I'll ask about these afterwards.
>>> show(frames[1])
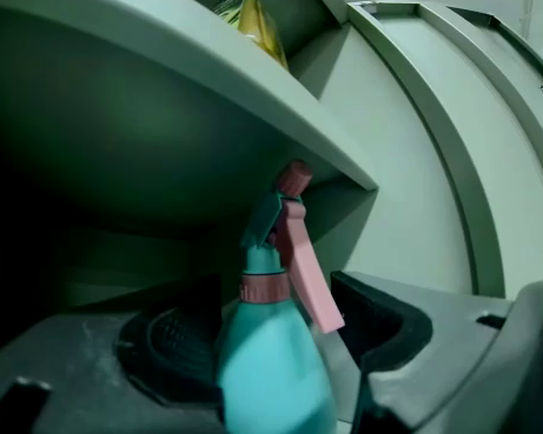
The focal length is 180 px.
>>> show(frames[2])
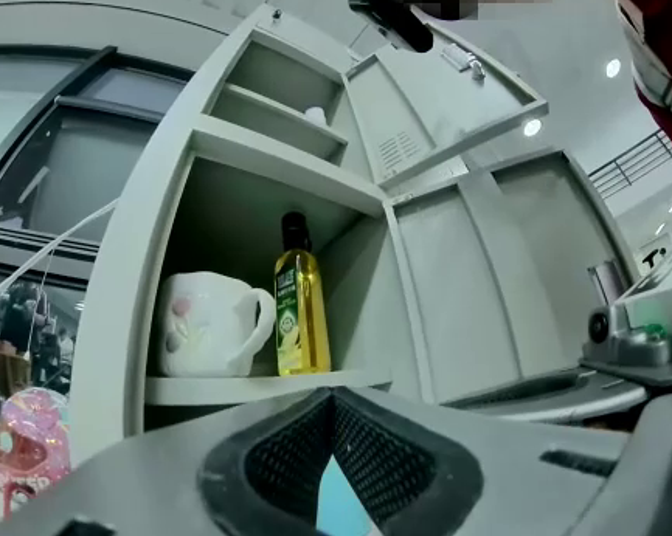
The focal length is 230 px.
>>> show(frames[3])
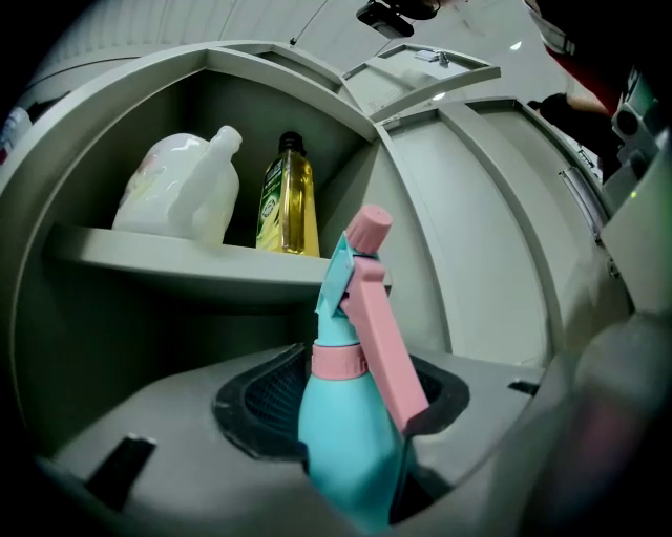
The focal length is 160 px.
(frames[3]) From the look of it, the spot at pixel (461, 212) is 0.126 metres from the camera.
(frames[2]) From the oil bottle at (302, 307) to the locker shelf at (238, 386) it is 0.103 metres.
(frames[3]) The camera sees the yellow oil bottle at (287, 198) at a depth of 0.128 metres.
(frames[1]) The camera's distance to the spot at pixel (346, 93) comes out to 0.139 metres.
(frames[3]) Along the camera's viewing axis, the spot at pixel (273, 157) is 0.232 metres out.
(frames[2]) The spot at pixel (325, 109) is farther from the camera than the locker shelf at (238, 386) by 0.416 metres.
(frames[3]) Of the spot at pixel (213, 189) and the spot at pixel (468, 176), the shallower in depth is the spot at pixel (213, 189).
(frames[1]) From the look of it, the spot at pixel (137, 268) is 0.295 metres from the camera.
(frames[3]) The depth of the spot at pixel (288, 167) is 0.143 metres.
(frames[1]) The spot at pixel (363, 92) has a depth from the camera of 0.127 metres.
